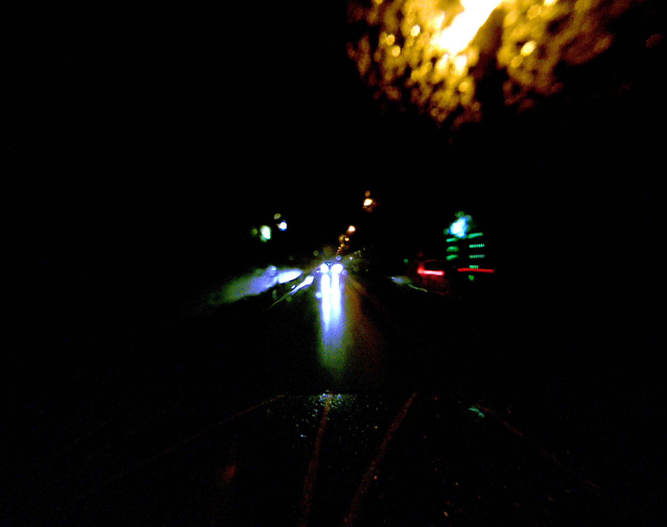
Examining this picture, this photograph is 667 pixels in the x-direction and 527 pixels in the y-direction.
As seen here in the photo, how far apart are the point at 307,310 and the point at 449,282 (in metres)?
4.94

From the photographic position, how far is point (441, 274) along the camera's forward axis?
6.39 m

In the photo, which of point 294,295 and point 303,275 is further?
point 303,275

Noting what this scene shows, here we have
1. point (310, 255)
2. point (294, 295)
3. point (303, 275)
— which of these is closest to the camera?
point (294, 295)

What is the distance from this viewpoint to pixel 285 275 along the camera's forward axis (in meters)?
18.3

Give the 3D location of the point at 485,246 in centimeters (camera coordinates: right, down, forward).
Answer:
(676, -75, 1127)

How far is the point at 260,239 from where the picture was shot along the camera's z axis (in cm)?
1267

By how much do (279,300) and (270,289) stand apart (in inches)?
138

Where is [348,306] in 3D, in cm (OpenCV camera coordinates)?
(56, 160, 934)

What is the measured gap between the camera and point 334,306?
371 inches

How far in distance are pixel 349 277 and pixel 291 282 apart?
29.4 ft

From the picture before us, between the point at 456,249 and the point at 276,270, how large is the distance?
10784mm

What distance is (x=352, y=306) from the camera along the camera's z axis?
371 inches

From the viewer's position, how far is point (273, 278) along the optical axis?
1506 centimetres

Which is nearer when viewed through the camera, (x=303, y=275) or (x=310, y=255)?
(x=303, y=275)

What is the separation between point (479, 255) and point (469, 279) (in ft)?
24.3

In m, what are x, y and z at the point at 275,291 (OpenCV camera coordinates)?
(-3.17, 1.51, 13.68)

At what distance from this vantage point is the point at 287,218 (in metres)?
16.6

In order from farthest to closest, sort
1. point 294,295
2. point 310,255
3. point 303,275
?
1. point 310,255
2. point 303,275
3. point 294,295

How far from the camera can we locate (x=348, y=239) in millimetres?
35634

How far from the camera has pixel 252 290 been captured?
1098 centimetres

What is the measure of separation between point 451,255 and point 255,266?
10.9 metres
